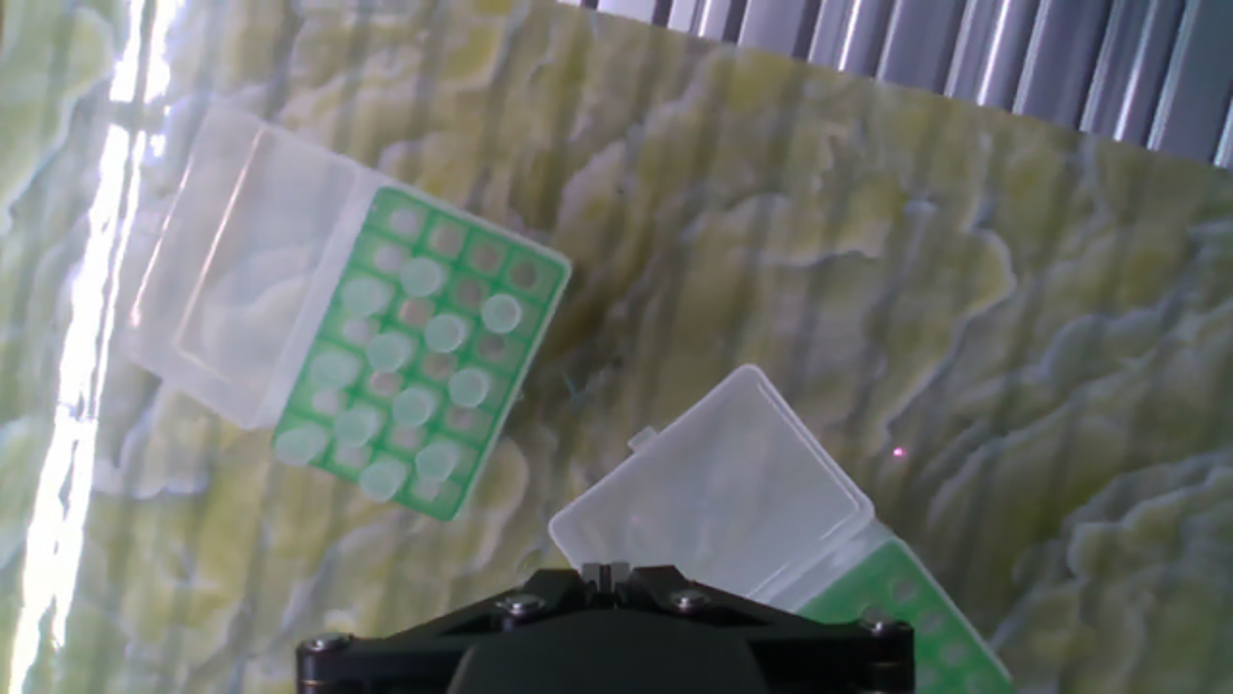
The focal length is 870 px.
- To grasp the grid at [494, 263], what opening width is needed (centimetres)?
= 8.4
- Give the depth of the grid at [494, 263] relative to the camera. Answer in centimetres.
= 35.9
